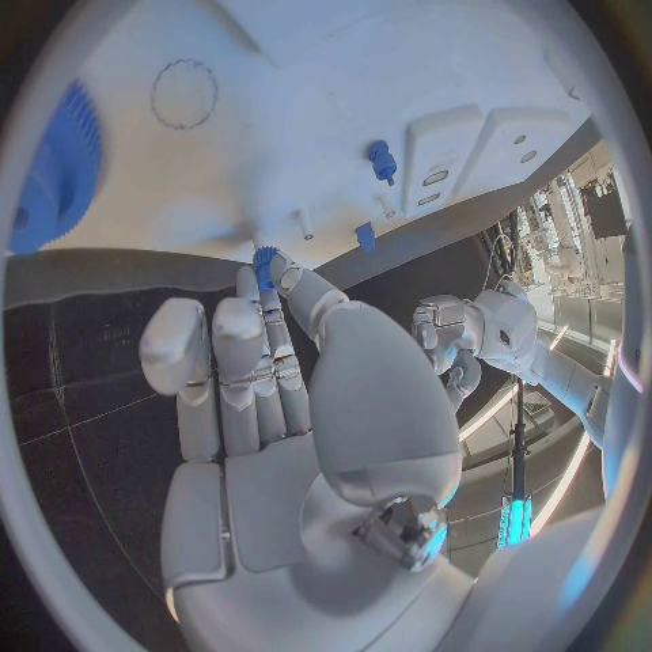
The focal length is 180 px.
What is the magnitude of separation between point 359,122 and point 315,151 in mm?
26

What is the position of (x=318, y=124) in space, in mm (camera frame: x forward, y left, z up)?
(65, 1, 75)

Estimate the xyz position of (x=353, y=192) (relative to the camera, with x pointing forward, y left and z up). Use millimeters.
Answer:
(129, -27, 85)

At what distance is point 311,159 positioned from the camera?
86 mm

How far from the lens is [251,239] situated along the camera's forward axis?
142 mm

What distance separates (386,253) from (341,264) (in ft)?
0.370

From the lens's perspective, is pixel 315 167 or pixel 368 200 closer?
pixel 315 167

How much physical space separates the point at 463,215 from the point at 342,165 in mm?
300

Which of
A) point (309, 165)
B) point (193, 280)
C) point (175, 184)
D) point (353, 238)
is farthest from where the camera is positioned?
point (353, 238)

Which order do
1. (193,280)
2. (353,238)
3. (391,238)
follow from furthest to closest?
1. (391,238)
2. (353,238)
3. (193,280)

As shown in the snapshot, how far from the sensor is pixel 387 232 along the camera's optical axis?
9.77 inches

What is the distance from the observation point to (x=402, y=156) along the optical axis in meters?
0.099

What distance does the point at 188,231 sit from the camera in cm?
9.5

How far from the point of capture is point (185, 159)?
0.053 meters

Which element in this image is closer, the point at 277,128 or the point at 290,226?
the point at 277,128

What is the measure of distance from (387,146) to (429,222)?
21.3 cm

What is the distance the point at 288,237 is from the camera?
0.165m

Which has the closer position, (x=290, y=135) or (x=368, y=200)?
(x=290, y=135)

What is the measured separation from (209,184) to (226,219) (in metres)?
0.032

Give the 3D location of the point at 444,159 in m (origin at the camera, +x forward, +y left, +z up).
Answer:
(0.095, -0.092, 0.098)

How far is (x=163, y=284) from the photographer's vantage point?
0.139 m

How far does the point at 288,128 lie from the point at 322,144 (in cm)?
2.2

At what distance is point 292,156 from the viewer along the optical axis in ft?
0.262
